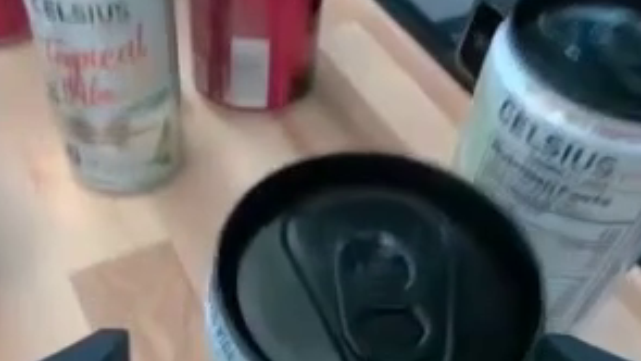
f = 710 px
<question>Let me know the depth of pixel (413, 18). I need it in m. Digits only.</question>
<answer>0.431</answer>
<question>Estimate the true distance between pixel (500, 5) and pixel (413, 18). I need it in m. Digits only.</question>
<answer>0.083</answer>
<question>farther from camera: pixel (500, 5) than pixel (446, 201)?</question>
<answer>Yes</answer>
